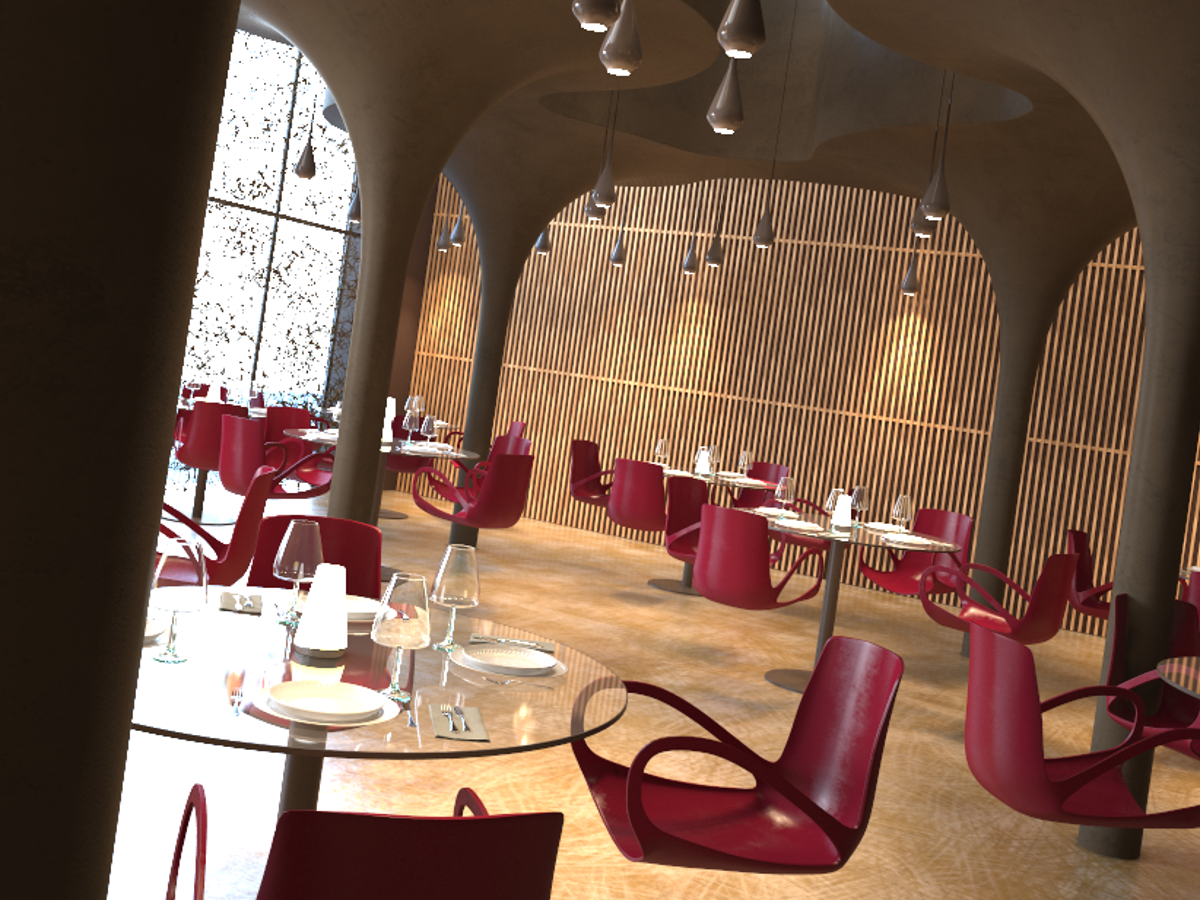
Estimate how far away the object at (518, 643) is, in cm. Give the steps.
Opposite edges: (469, 638), (555, 648)
Actual size ≈ 26.1 cm
Size in pixels = √((555 - 469)² + (648 - 638)²) = 87 px
Focal length ≈ 1290 px
Depth = focal length · actual size / size in pixels = 1290 · 26.1 / 87 = 387.0 cm
